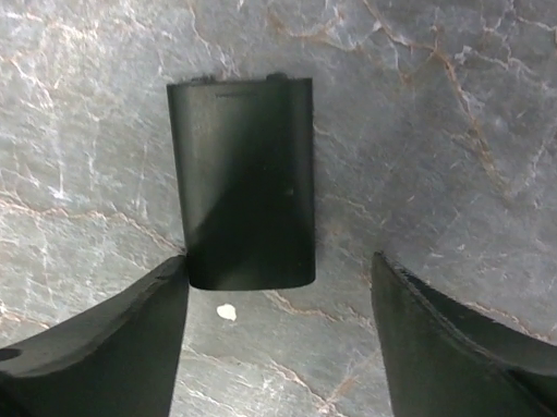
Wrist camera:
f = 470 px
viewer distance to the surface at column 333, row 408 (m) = 0.179
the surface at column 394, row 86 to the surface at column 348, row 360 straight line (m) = 0.098
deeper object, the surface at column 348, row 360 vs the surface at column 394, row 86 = surface at column 348, row 360
